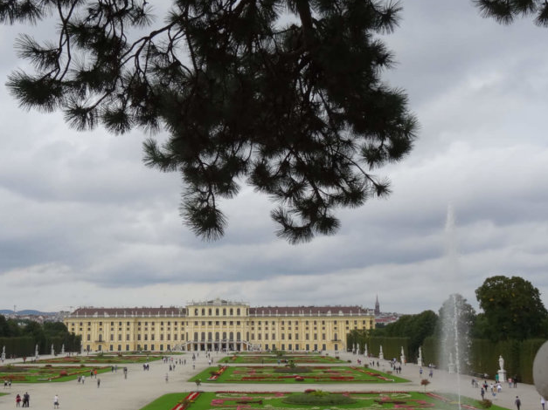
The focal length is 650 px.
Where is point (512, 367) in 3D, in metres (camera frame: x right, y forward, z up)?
(12.61, 35.02, -8.64)

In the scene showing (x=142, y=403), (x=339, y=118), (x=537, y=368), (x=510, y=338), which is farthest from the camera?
(x=510, y=338)

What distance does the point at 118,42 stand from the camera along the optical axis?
17.3ft

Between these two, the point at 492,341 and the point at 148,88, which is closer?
the point at 148,88

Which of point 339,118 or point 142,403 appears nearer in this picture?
point 339,118

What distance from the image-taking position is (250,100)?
553 centimetres

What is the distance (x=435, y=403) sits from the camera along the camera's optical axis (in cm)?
2420

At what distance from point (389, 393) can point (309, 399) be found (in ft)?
15.8

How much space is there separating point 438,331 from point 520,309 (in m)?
12.6

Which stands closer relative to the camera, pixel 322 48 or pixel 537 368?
pixel 537 368

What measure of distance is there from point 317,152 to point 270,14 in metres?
1.48

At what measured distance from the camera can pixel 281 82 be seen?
551 centimetres

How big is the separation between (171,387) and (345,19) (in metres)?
29.9

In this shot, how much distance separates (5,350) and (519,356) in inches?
1823

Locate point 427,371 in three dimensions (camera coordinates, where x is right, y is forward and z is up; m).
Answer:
(10.26, 43.95, -11.15)

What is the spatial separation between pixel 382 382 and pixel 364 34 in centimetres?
3162

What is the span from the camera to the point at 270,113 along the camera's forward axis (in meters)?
5.86

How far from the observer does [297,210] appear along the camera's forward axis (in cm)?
650

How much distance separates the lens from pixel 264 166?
6.54 meters

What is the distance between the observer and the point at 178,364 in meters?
58.7

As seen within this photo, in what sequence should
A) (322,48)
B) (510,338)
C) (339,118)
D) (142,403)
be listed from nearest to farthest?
(322,48), (339,118), (142,403), (510,338)

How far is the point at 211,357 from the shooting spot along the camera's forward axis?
7450 cm

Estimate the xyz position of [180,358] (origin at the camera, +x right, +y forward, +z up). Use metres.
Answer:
(-10.12, 69.21, -16.61)
